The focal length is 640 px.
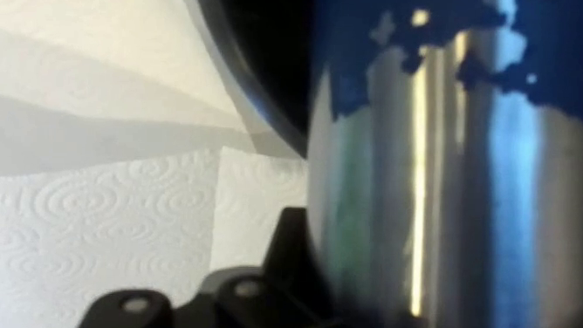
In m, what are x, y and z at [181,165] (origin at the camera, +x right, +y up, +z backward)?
(-0.042, -0.001, -0.249)

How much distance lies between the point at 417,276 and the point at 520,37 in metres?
0.04

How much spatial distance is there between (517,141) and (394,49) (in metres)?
0.03

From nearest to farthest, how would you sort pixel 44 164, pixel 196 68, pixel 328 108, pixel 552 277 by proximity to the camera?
pixel 552 277
pixel 328 108
pixel 44 164
pixel 196 68

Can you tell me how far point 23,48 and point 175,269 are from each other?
0.386 feet

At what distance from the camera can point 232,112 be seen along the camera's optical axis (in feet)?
0.86

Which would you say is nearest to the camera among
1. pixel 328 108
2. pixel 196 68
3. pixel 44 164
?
pixel 328 108

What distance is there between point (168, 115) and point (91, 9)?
0.05 metres

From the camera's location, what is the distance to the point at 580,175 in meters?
0.11

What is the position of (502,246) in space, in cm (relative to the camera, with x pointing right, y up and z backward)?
(3.6, -1.4, -10.7)

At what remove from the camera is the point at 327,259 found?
0.12 m

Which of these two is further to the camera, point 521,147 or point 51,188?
point 51,188

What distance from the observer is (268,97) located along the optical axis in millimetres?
156

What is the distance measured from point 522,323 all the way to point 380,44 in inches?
2.17

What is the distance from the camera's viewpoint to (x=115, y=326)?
0.351 feet

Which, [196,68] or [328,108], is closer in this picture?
[328,108]

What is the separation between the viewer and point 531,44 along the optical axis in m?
0.11

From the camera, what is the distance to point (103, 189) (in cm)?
24.5

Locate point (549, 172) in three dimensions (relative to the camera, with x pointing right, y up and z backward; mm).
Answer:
(44, -1, -107)

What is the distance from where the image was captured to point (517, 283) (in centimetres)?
10.6

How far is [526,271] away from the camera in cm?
10.6

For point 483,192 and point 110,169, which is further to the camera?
point 110,169

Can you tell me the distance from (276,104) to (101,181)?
4.26 inches
